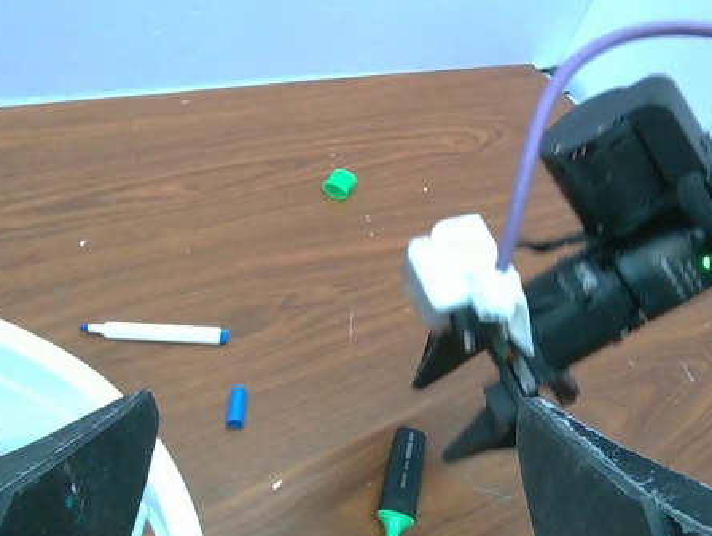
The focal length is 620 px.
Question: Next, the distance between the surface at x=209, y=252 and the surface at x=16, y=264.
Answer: 16 centimetres.

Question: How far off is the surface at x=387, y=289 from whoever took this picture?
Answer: 58 centimetres.

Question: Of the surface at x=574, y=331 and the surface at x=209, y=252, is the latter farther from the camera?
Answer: Yes.

